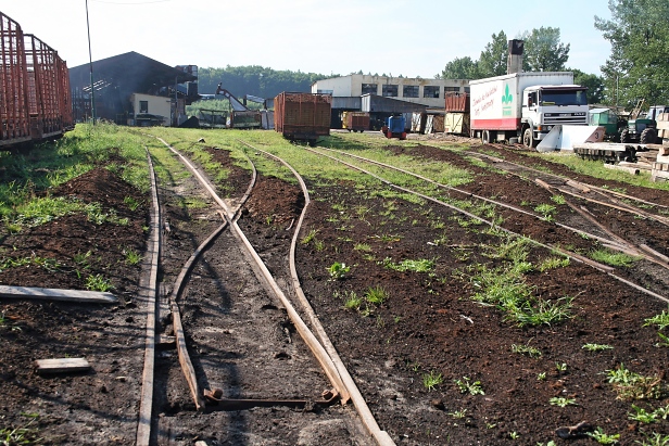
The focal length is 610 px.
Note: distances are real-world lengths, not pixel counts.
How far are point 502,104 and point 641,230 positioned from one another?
21.2 metres

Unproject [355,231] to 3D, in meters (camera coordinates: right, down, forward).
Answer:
(0.36, 0.15, 10.34)

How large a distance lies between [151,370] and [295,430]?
1.36 meters

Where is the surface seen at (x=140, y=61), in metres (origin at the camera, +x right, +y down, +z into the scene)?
(-19.97, -16.67, 62.97)

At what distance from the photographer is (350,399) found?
4.65 meters

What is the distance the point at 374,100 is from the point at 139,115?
2530 centimetres

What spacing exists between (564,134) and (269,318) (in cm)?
2107

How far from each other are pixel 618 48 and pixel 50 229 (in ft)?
275

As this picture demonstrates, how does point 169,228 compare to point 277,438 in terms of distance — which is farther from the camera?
point 169,228

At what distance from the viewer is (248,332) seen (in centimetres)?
608

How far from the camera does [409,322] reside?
6289 millimetres

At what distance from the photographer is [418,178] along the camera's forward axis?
16.6 meters

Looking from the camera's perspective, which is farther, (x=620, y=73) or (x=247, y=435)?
(x=620, y=73)

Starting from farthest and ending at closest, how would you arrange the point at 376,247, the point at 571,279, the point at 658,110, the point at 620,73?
the point at 620,73, the point at 658,110, the point at 376,247, the point at 571,279

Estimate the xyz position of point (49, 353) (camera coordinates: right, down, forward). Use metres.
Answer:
(-2.38, 1.09, 5.10)

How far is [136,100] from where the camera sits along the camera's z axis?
2328 inches

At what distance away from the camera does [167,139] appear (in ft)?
97.9

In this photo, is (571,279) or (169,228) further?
(169,228)

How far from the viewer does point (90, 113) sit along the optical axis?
189 ft

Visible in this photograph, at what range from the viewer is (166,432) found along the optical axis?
411 centimetres

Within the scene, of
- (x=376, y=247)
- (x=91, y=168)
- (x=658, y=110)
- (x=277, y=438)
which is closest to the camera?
(x=277, y=438)

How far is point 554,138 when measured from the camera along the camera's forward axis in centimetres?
2492

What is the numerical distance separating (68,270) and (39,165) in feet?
32.6
